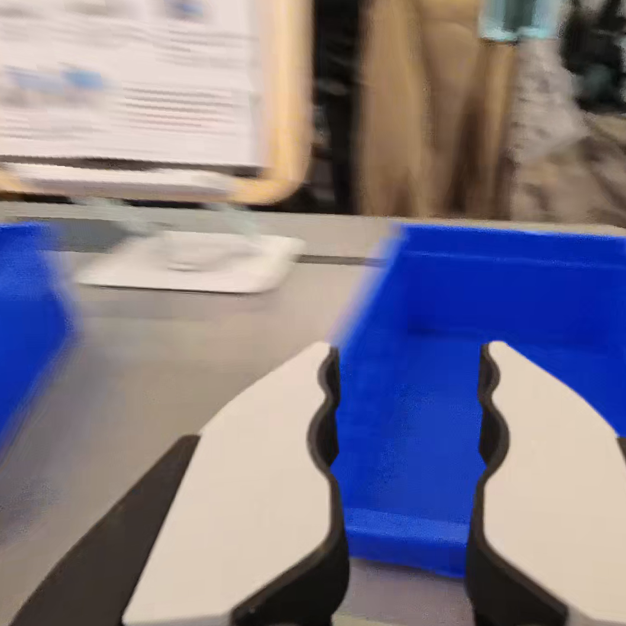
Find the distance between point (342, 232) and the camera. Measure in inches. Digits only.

28.5

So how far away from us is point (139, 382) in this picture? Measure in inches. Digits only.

17.9

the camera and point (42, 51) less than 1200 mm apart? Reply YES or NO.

YES.

